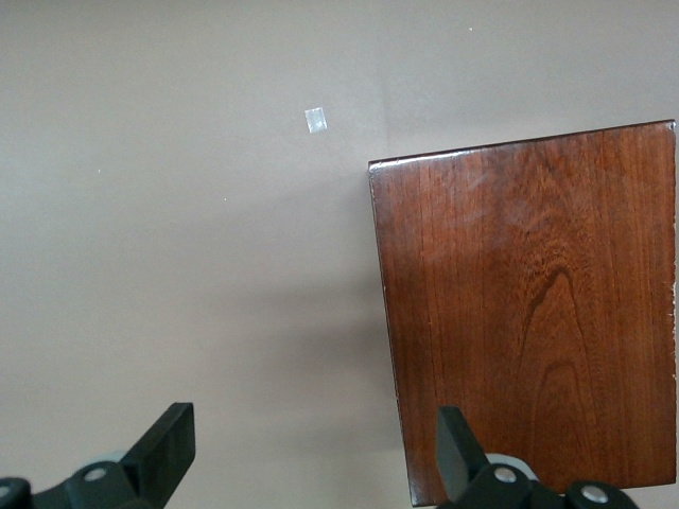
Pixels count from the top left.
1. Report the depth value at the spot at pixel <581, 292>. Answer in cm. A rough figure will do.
36
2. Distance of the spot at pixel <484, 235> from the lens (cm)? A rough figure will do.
36
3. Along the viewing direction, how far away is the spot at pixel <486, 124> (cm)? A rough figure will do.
54
